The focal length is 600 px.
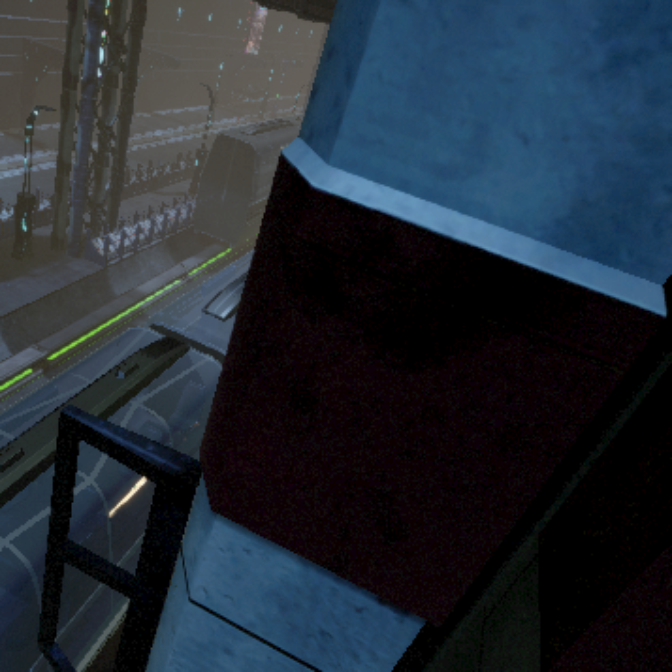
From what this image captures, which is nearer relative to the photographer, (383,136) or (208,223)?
(383,136)

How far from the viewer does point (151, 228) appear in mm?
26549

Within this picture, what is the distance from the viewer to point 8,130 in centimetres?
3507

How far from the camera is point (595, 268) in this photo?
142 cm

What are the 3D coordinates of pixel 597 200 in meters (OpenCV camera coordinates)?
(0.52, -0.26, 1.38)

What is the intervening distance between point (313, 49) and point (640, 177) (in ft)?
301

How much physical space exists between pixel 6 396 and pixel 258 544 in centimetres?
1746

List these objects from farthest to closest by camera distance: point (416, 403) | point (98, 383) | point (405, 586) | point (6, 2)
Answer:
point (6, 2) > point (98, 383) > point (405, 586) > point (416, 403)

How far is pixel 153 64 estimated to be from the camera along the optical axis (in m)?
45.5

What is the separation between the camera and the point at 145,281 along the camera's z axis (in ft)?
80.5

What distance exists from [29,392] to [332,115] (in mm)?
18402

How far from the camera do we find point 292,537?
1.88 m

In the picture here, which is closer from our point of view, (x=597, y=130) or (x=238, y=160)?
(x=597, y=130)

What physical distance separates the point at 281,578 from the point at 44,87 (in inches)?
1702

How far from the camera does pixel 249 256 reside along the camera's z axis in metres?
32.6

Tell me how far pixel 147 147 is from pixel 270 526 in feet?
142

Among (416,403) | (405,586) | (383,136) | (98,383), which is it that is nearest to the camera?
(383,136)

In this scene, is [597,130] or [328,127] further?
[328,127]

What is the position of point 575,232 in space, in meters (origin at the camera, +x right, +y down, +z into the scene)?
(0.49, -0.21, 1.41)

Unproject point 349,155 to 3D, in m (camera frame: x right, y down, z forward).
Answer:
(0.01, -0.41, 1.47)

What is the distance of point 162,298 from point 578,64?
25158 mm

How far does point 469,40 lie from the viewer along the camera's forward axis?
4.38ft

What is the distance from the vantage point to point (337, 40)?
1527mm
